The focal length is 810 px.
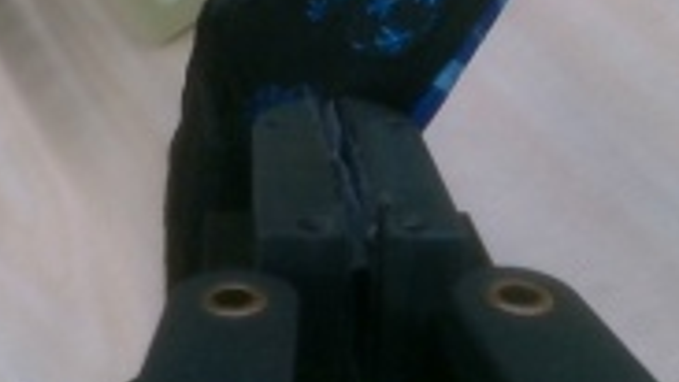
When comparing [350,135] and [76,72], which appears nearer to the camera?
[350,135]

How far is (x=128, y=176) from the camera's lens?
0.231m

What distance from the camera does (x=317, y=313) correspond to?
78mm

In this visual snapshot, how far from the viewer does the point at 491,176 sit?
0.214 m

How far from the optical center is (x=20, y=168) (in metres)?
0.239

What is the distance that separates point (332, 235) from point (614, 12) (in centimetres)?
17.7

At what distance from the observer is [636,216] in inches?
8.05

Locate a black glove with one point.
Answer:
(358, 20)

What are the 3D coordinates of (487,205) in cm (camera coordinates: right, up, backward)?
(3.7, -0.3, -21.1)

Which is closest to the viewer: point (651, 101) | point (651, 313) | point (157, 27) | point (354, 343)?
point (354, 343)

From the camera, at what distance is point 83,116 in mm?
242

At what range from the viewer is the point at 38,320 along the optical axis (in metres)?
0.217

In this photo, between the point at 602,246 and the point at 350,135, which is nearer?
the point at 350,135

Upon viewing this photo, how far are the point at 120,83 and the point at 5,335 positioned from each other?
0.082 m

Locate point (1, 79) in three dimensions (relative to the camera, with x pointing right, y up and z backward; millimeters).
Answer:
(-112, 37, -254)

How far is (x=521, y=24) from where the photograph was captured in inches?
9.09

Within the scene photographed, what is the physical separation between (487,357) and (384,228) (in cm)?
1.8

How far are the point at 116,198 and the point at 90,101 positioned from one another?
0.036 m
